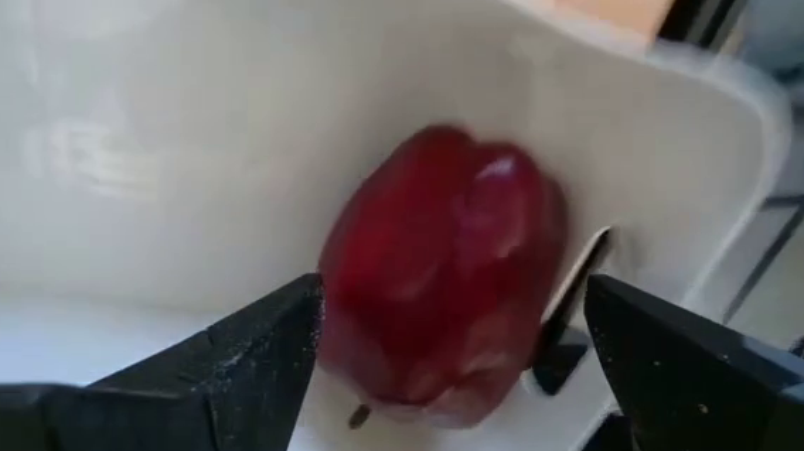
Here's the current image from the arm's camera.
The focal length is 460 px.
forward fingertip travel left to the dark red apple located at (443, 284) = 8 mm
